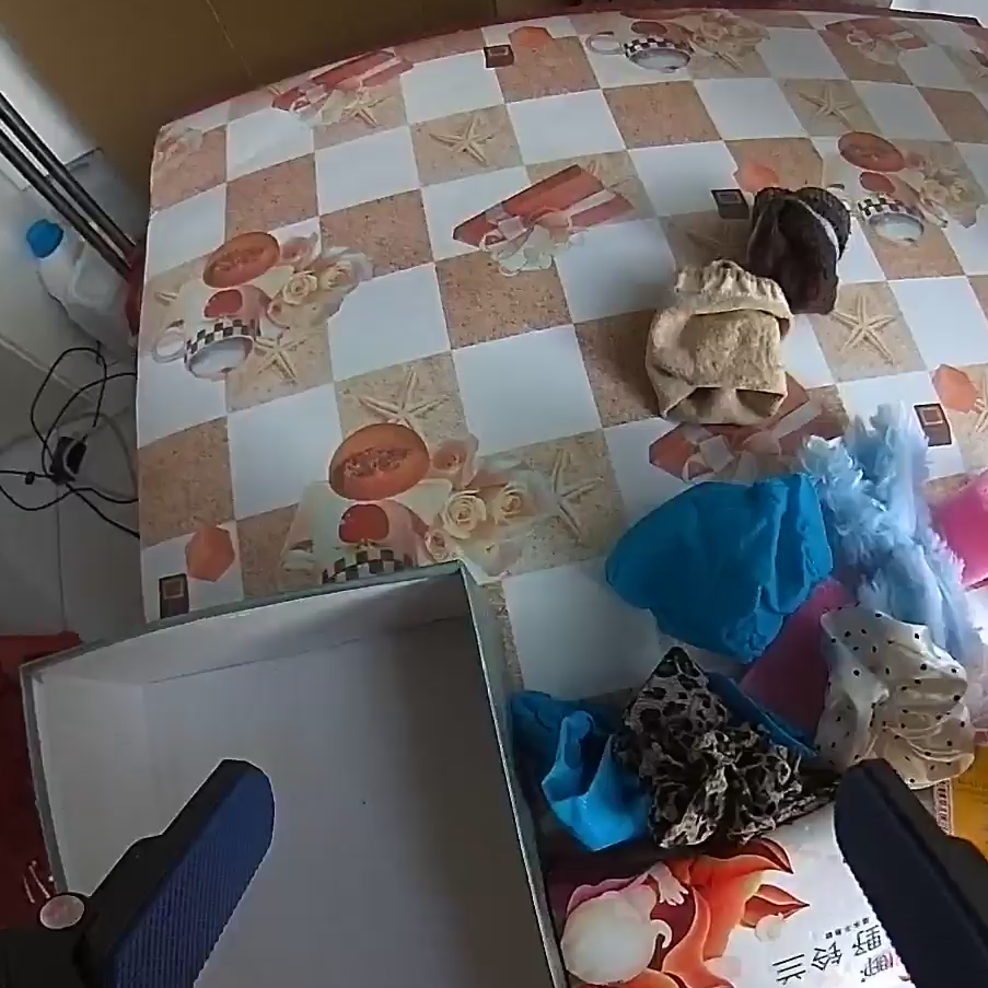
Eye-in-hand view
If the robot was trying to centre the blue cloth seen at x=723, y=562, did its aim overshoot to the right? No
Suppose the right side of the image were blacked out. Would the polka-dot scrunchie seen at x=898, y=694 be hidden? Yes
Of two statements, 'the brown sock seen at x=800, y=245 is left of the centre' and 'the brown sock seen at x=800, y=245 is right of the centre', which is true, the second or the first? The second
In a list sorted by increasing x-coordinate, would an object exactly at the image centre come before or after the beige sock seen at x=718, y=360? Before
Swinging the camera left or right would put the brown sock seen at x=800, y=245 farther from the centre of view. Which is it? Left
